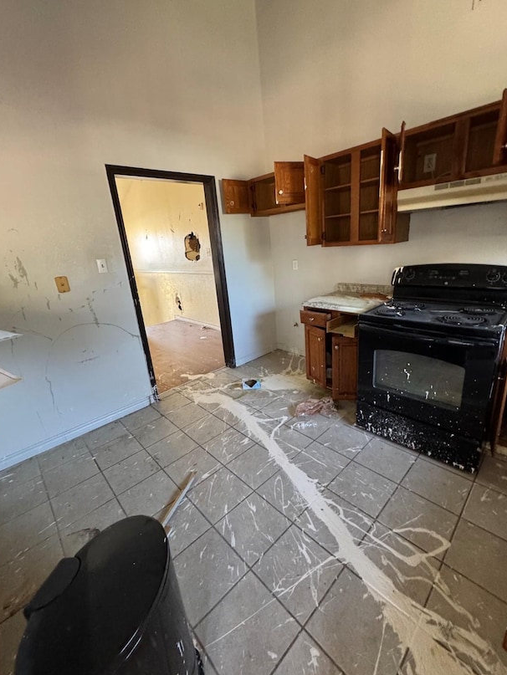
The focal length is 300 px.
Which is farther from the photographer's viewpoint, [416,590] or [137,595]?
[416,590]

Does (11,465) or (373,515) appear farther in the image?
(11,465)

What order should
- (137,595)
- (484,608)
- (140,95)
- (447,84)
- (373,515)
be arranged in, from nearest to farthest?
(137,595) → (484,608) → (373,515) → (447,84) → (140,95)

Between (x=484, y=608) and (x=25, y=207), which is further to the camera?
(x=25, y=207)

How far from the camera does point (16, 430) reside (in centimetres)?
225

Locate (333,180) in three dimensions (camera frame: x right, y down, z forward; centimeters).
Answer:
(74, -145, 269)

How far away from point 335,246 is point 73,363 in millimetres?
2452

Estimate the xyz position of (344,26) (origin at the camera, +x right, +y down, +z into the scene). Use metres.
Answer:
(0.75, -2.58, 2.39)

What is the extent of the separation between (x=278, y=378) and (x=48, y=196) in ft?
8.15

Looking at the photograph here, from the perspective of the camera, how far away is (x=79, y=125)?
2.19 metres

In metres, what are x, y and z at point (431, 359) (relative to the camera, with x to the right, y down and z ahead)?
(1.09, 0.13, 1.81)

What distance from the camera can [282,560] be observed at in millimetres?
1416

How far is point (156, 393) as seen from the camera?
9.68ft

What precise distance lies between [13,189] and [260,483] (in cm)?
252

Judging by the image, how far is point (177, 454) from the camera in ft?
7.20

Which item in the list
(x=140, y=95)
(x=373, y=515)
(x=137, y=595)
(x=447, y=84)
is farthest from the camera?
(x=140, y=95)

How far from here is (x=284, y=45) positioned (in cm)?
281

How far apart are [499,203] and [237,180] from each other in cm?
230

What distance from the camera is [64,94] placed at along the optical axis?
210 centimetres

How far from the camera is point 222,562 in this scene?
144cm

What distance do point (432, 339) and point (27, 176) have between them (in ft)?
9.36

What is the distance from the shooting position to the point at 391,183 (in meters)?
2.12

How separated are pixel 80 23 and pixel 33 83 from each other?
23.5 inches
